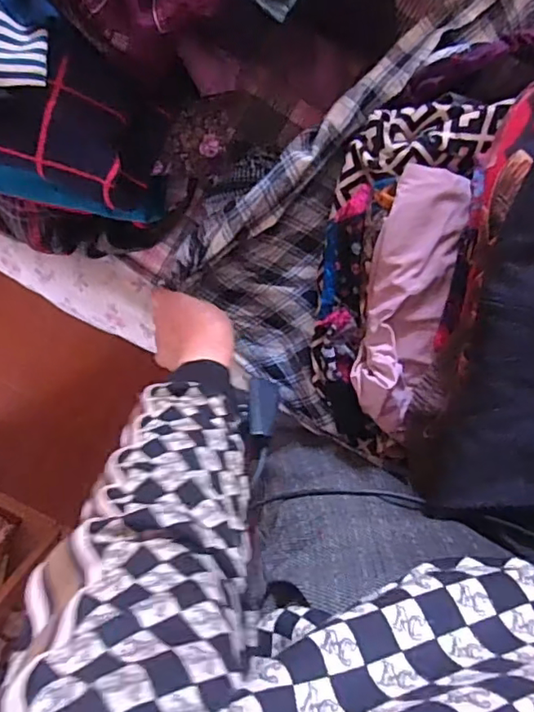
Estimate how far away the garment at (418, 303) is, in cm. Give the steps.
Endpoints: (439, 168), (374, 423)
Real size ≈ 25.8 cm
Size in pixels = √((439 - 374)² + (423 - 168)²) = 263 px
Focal length ≈ 570 px
Distance from the camera = focal length × real size / size in pixels = 570 × 25.8 / 263 = 55.9 cm
